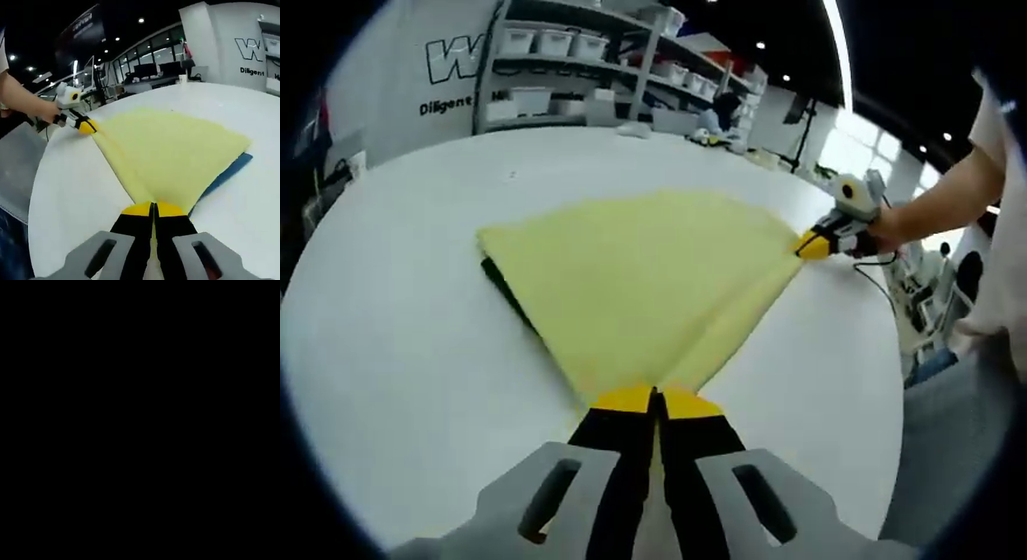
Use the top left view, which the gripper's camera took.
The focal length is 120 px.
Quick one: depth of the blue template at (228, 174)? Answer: 12.0 centimetres
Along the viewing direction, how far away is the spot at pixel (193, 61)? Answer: 205.9 centimetres
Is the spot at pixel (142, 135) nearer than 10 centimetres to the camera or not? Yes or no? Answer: no
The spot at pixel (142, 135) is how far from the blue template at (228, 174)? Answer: 18.2 centimetres
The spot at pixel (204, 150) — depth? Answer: 16.4 centimetres
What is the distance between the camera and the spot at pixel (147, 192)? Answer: 13.5 centimetres
